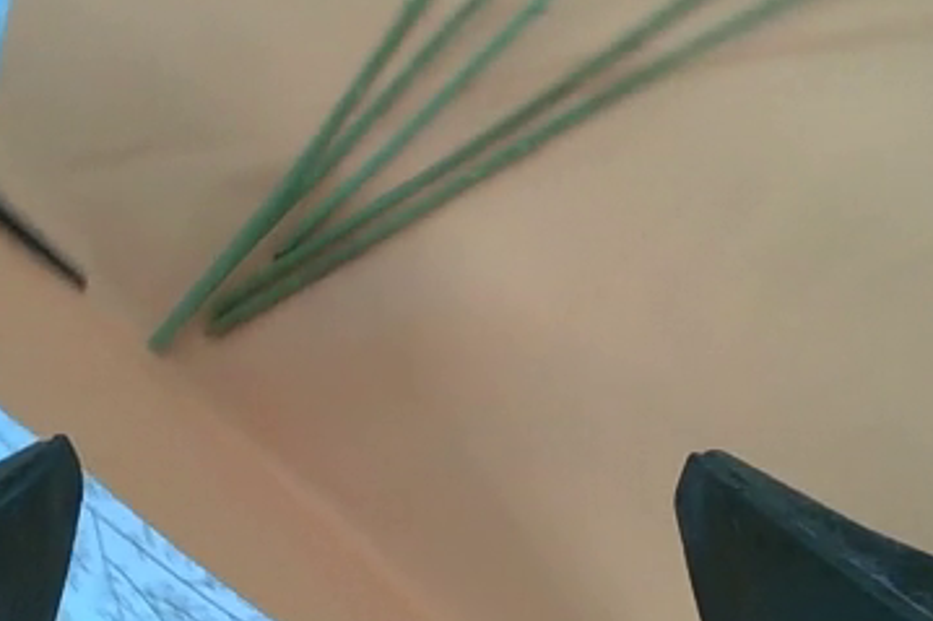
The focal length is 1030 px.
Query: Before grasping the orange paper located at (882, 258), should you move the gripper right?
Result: yes
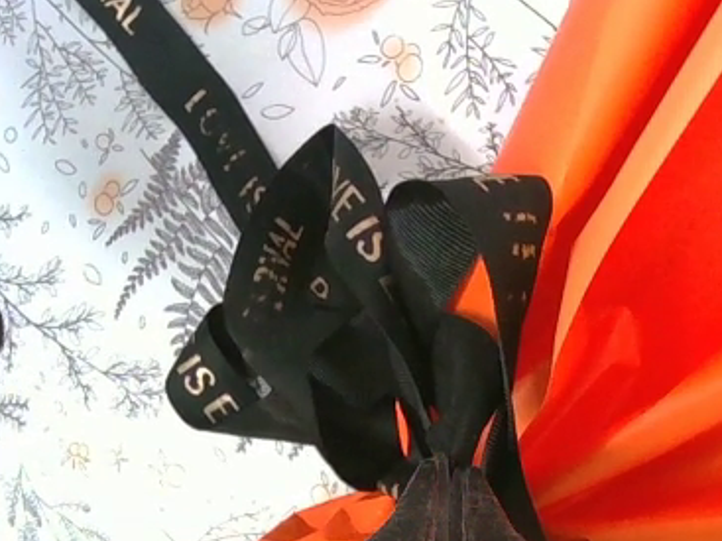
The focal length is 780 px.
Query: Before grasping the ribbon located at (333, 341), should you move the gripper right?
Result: no
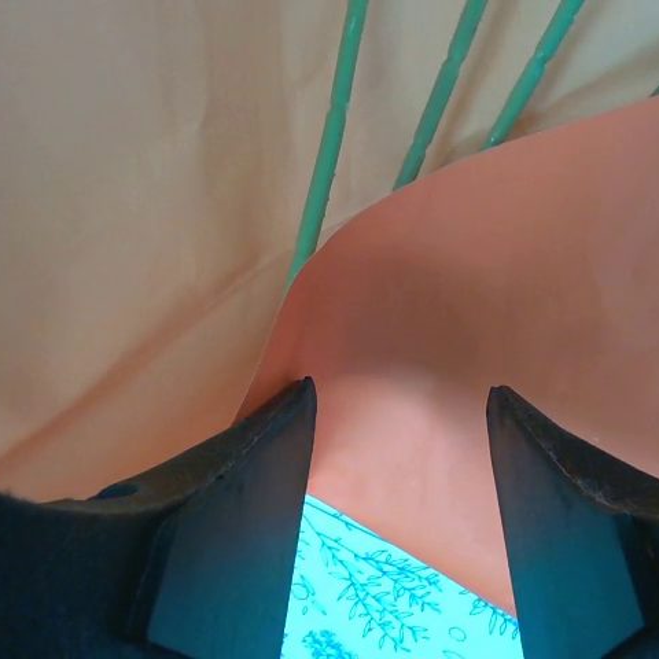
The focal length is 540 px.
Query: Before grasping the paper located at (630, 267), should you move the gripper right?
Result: yes
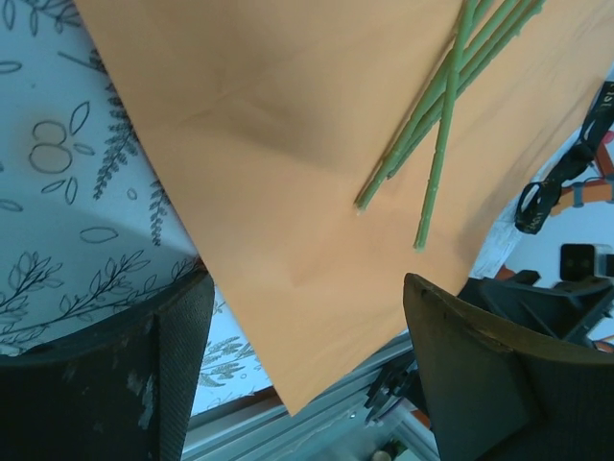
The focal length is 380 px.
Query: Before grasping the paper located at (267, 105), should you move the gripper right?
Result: no
